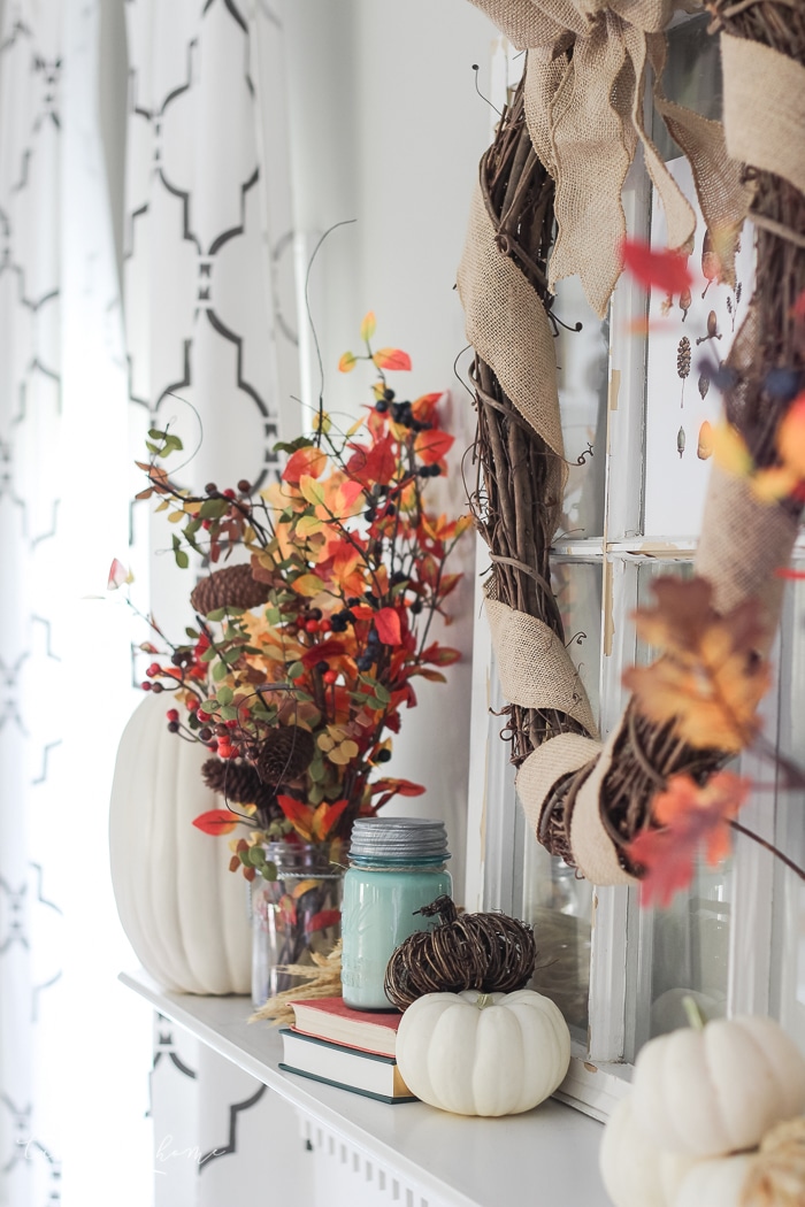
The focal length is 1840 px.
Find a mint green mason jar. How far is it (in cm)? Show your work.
Position in the image: (388, 897)
Endpoints: (354, 1008), (412, 817)
Apparent size = sqrt((412 - 354)^2 + (1008 - 817)^2) = 200 px
True size: about 14.4 cm
Depth = focal length * true size / apparent size = 1840 * 14.4 / 200 = 132.5 cm
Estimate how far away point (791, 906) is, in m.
1.140
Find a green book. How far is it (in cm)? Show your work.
Position in the image: (343, 1067)
Endpoints: (283, 1045), (416, 1100)
Apparent size = sqrt((416 - 283)^2 + (1100 - 1045)^2) = 144 px
True size: about 10.2 cm
Depth = focal length * true size / apparent size = 1840 * 10.2 / 144 = 130.3 cm
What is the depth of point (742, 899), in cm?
115.3
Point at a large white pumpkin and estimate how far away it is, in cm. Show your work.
Position in the image: (174, 865)
Endpoints: (138, 707), (205, 992)
Apparent size = sqrt((205 - 138)^2 + (992 - 707)^2) = 293 px
True size: about 24.3 cm
Depth = focal length * true size / apparent size = 1840 * 24.3 / 293 = 152.6 cm
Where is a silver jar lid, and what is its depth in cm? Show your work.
Position in the image: (398, 838)
Endpoints: (350, 838), (446, 839)
Apparent size = sqrt((446 - 350)^2 + (839 - 838)^2) = 96 px
True size: about 7.0 cm
Depth = focal length * true size / apparent size = 1840 * 7.0 / 96 = 134.2 cm
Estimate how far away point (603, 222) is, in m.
1.192
